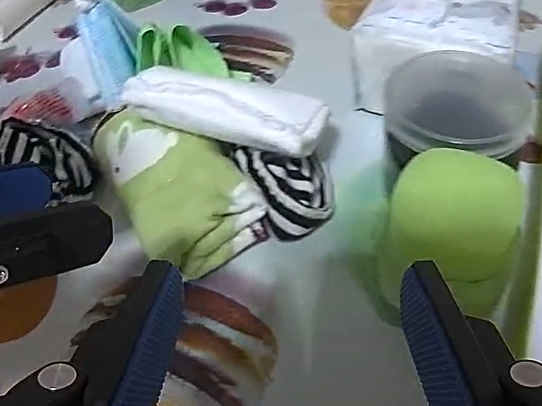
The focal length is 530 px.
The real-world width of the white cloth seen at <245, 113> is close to 3.0 cm.
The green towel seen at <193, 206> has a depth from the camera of 23.2 cm.
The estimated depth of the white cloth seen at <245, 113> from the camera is 23.3 cm.
